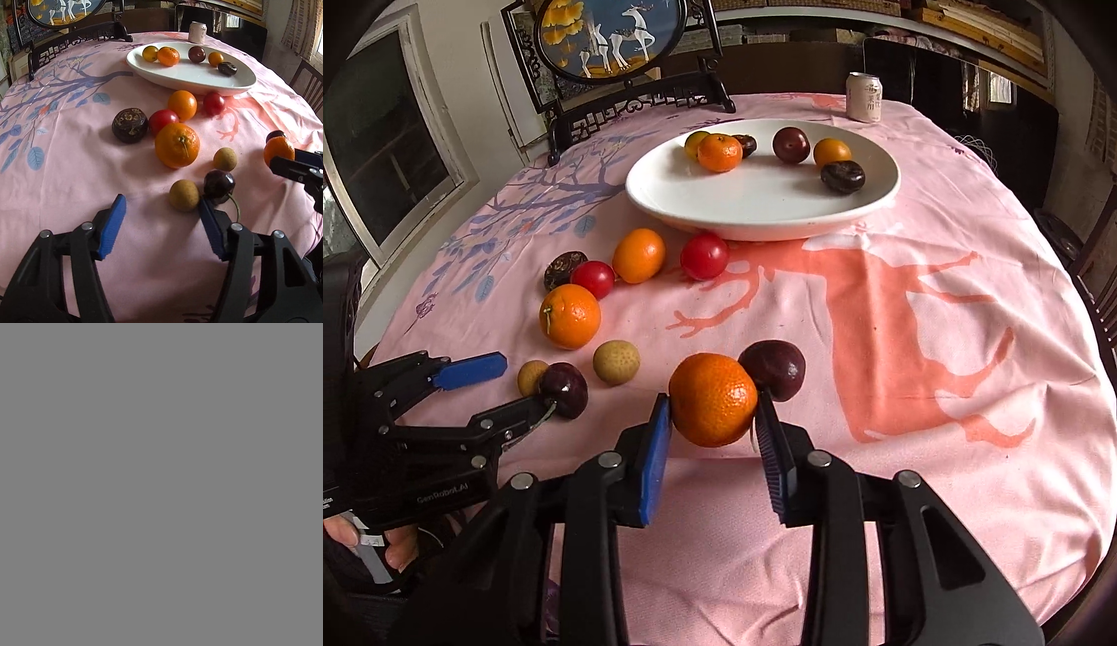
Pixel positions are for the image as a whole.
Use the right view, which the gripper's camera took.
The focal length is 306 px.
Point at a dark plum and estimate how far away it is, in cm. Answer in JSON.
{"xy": [772, 371], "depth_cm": 12.2}
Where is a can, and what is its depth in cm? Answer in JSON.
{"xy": [865, 97], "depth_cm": 35.5}
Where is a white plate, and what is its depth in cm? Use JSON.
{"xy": [769, 229], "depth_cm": 17.5}
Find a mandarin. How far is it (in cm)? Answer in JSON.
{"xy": [713, 400], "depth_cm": 10.7}
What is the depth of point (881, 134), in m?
0.322
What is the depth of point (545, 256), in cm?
26.0
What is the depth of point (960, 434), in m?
0.095
